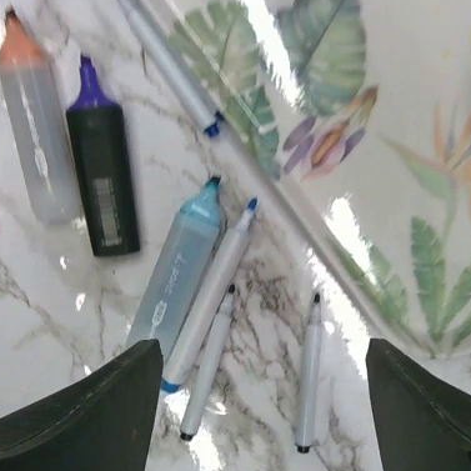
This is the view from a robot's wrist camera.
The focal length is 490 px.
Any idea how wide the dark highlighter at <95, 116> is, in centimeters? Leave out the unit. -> 2.7
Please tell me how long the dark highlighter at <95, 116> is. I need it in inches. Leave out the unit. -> 3.8
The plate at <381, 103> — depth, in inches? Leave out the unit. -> 10.0
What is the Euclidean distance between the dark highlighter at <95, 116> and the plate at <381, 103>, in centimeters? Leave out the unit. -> 14.3
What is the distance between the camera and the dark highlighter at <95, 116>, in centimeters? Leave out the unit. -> 23.6
